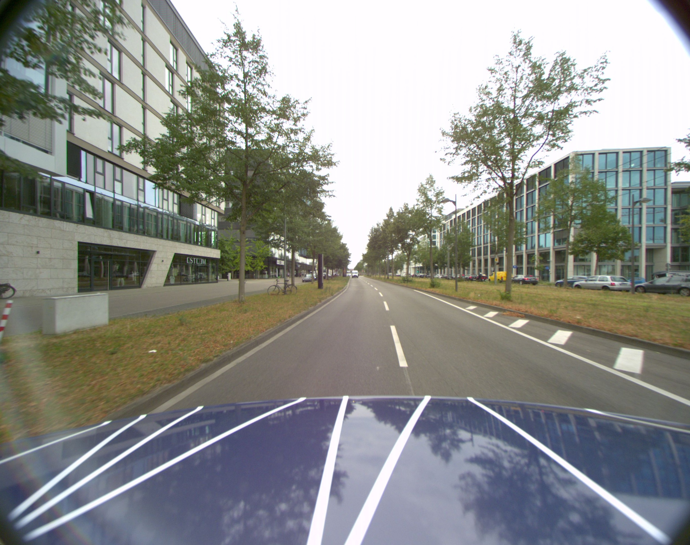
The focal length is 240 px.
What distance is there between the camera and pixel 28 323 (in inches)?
316

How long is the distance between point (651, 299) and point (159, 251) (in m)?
35.0

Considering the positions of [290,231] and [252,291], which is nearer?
[290,231]

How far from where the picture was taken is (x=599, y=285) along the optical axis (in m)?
19.6

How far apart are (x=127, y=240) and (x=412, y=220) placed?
22.8 metres

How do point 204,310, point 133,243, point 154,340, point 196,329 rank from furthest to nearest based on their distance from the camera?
1. point 133,243
2. point 204,310
3. point 196,329
4. point 154,340

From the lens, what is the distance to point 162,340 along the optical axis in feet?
17.8

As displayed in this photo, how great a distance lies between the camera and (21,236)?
1321 centimetres

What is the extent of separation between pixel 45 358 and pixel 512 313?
1175 centimetres

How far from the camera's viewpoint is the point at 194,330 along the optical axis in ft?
21.2

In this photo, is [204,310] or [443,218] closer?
[204,310]

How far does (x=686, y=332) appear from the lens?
221 inches

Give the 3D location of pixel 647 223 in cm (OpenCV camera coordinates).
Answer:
(5519, -943, 4445)

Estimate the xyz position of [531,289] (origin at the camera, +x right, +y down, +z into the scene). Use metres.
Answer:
(14.92, 1.18, 19.54)

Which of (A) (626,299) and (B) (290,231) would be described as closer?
(A) (626,299)

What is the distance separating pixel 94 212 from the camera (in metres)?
17.1

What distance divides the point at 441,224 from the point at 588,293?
431 inches

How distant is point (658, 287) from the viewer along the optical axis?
18377mm

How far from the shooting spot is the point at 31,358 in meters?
4.35

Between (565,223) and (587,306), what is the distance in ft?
46.0

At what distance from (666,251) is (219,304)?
237 feet

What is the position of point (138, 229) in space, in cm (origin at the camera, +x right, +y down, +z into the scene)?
(-1770, -388, 2062)

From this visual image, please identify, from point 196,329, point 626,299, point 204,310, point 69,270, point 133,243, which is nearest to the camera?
point 196,329
